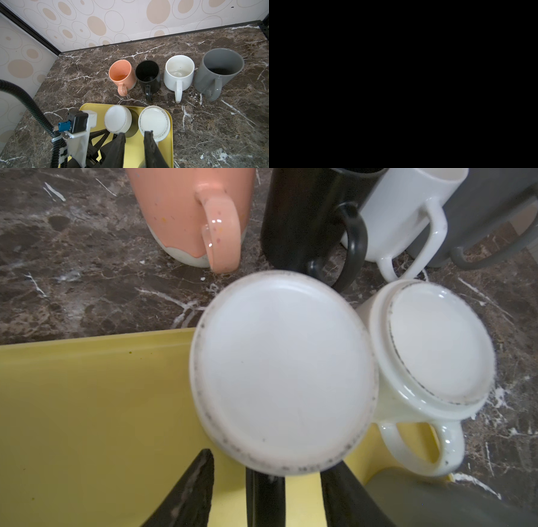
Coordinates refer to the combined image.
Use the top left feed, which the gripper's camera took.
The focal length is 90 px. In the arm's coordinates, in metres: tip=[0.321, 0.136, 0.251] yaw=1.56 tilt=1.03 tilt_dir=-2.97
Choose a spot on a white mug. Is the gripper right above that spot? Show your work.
White mug: at (179, 71)
Going straight down, the gripper lands at: (156, 139)
Gap right in the image ≈ 0.117 m
Gap up in the image ≈ 0.210 m
Image right, in the arm's axes = (cos(yaw), sin(yaw)) = (cos(1.56), sin(1.56)) = (0.011, 1.000)
Image up, in the arm's axes = (-sin(yaw), cos(yaw)) = (-1.000, 0.011)
Move = gap right × image right + gap up × image up = 0.117 × (0.011, 1.000) + 0.210 × (-1.000, 0.011) = (-0.209, 0.119) m
Goal = tip + move = (0.321, 0.136) + (-0.209, 0.119) = (0.112, 0.255) m
Length of the move = √((-0.209)² + 0.119²) = 0.241 m
Lined up (within 0.02 m)? 0.241 ≥ 0.02, so no
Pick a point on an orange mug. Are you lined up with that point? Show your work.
Orange mug: at (122, 73)
Going straight down, the gripper lands at: (156, 139)
Gap right in the image ≈ -0.108 m
Gap up in the image ≈ 0.234 m
Image right, in the arm's axes = (cos(yaw), sin(yaw)) = (cos(1.56), sin(1.56)) = (0.011, 1.000)
Image up, in the arm's axes = (-sin(yaw), cos(yaw)) = (-1.000, 0.011)
Move = gap right × image right + gap up × image up = -0.108 × (0.011, 1.000) + 0.234 × (-1.000, 0.011) = (-0.235, -0.105) m
Goal = tip + move = (0.321, 0.136) + (-0.235, -0.105) = (0.086, 0.031) m
Length of the move = √((-0.235)² + (-0.105)²) = 0.257 m
Lined up (within 0.02 m)? 0.257 ≥ 0.02, so no
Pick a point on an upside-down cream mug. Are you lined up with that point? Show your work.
Upside-down cream mug: at (152, 122)
Going straight down, the gripper lands at: (156, 139)
Gap right in the image ≈ 0.005 m (measured in the arm's xy plane; from this camera angle, the point appears left of the landing spot)
Gap up in the image ≈ 0.036 m
Image right, in the arm's axes = (cos(yaw), sin(yaw)) = (cos(1.56), sin(1.56)) = (0.011, 1.000)
Image up, in the arm's axes = (-sin(yaw), cos(yaw)) = (-1.000, 0.011)
Move = gap right × image right + gap up × image up = 0.005 × (0.011, 1.000) + 0.036 × (-1.000, 0.011) = (-0.036, 0.005) m
Goal = tip + move = (0.321, 0.136) + (-0.036, 0.005) = (0.285, 0.141) m
Length of the move = √((-0.036)² + 0.005²) = 0.036 m
Lined up (within 0.02 m)? 0.036 ≥ 0.02, so no
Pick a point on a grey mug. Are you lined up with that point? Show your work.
Grey mug: at (218, 69)
Going straight down, the gripper lands at: (156, 139)
Gap right in the image ≈ 0.209 m
Gap up in the image ≈ 0.166 m
Image right, in the arm's axes = (cos(yaw), sin(yaw)) = (cos(1.56), sin(1.56)) = (0.011, 1.000)
Image up, in the arm's axes = (-sin(yaw), cos(yaw)) = (-1.000, 0.011)
Move = gap right × image right + gap up × image up = 0.209 × (0.011, 1.000) + 0.166 × (-1.000, 0.011) = (-0.164, 0.211) m
Goal = tip + move = (0.321, 0.136) + (-0.164, 0.211) = (0.157, 0.347) m
Length of the move = √((-0.164)² + 0.211²) = 0.267 m
Lined up (within 0.02 m)? 0.267 ≥ 0.02, so no
